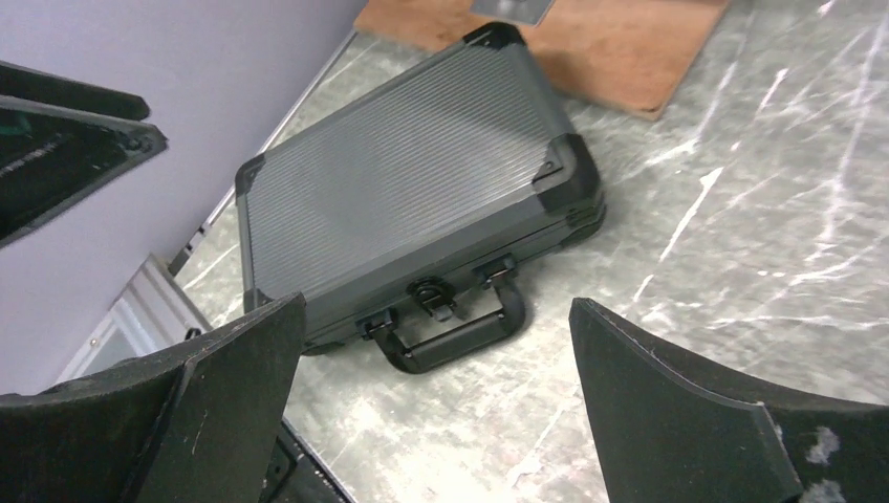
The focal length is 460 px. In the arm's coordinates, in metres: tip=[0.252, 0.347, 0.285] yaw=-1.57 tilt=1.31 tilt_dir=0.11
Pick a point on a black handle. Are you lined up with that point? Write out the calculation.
Black handle: at (495, 327)
Going straight down, the gripper lands at: (572, 393)
Gap right in the picture ≈ -0.059 m
Gap up in the picture ≈ 0.056 m
Picture right, in the arm's axes = (cos(yaw), sin(yaw)) = (cos(-1.57), sin(-1.57)) = (0.001, -1.000)
Picture up, in the arm's axes = (-sin(yaw), cos(yaw)) = (1.000, 0.001)
Move = gap right · picture right + gap up · picture up = -0.059 · (0.001, -1.000) + 0.056 · (1.000, 0.001) = (0.056, 0.059) m
Target = tip + move = (0.252, 0.347) + (0.056, 0.059) = (0.308, 0.406) m
Distance to move = √(0.056² + 0.059²) = 0.081 m
Lined up (within 0.02 m)? 0.081 ≥ 0.02, so no
